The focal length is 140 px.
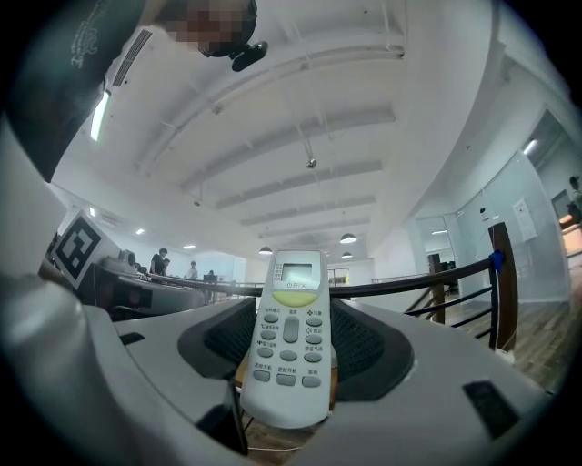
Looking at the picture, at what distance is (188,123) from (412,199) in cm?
416.1

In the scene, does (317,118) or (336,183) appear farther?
(336,183)

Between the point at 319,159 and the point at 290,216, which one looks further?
the point at 290,216

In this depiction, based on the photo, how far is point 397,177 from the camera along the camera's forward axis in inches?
97.02

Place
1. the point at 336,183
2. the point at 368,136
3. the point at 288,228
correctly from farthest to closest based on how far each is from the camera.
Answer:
1. the point at 288,228
2. the point at 336,183
3. the point at 368,136

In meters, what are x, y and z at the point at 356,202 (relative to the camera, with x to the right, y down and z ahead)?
(2.208, -1.047, 4.464)

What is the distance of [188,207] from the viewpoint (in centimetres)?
408.8

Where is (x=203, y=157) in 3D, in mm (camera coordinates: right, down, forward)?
(-2099, -1751, 2659)

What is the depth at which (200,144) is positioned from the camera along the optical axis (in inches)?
90.81

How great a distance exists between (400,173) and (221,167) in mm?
4019

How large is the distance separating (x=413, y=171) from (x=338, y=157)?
1682mm

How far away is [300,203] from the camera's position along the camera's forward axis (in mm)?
4820

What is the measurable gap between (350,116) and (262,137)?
1727mm

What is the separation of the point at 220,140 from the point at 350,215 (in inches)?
194.05

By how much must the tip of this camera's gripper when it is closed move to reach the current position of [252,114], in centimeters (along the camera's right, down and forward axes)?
(-70.6, -213.0, 181.8)

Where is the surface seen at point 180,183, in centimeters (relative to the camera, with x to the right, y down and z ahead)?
(-330.4, -145.0, 326.2)

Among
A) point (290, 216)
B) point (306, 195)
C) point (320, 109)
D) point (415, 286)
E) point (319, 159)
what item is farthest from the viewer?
point (290, 216)

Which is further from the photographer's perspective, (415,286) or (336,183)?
(336,183)

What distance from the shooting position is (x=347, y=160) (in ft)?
9.933

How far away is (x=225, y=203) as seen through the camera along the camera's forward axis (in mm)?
4508

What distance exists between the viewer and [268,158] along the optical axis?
2.991 metres

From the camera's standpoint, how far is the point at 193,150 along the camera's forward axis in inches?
94.78

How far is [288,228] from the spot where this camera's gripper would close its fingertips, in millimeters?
6146

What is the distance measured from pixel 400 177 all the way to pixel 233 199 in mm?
4745

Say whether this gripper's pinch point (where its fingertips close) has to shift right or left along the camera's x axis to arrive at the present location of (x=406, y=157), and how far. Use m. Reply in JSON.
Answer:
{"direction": "right", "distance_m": 2.079}

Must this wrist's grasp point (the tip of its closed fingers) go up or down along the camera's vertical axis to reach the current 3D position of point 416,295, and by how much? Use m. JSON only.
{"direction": "down", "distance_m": 0.963}

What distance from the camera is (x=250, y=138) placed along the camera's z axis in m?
2.404
